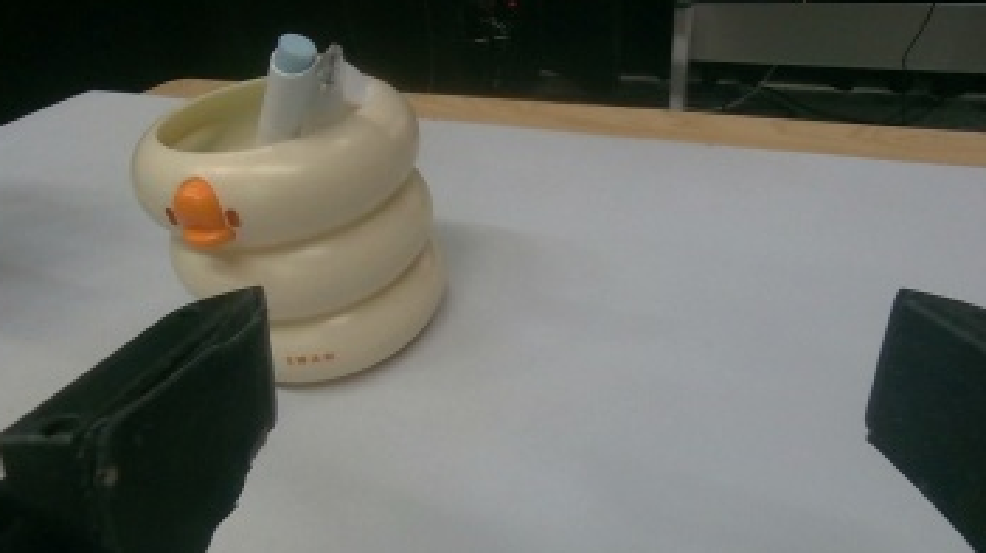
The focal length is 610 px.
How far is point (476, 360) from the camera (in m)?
0.248
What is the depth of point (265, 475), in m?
0.211
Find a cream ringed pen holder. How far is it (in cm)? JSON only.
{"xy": [296, 214], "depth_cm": 19.7}
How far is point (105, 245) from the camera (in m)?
0.350
